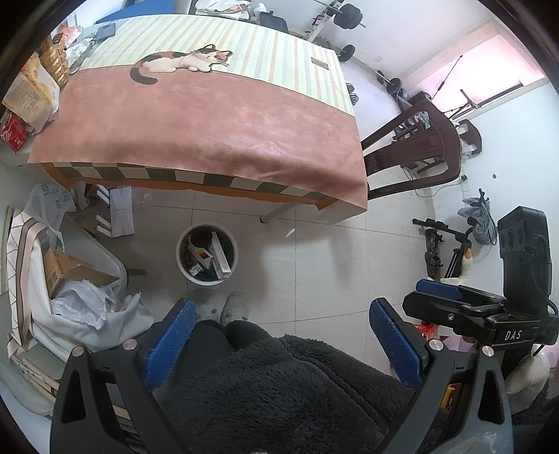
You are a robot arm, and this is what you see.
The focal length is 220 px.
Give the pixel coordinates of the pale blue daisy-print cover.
I don't see any pale blue daisy-print cover in this image.
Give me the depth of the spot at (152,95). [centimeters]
About 35.6cm from the camera.
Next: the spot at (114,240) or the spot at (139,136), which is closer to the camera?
Should be the spot at (139,136).
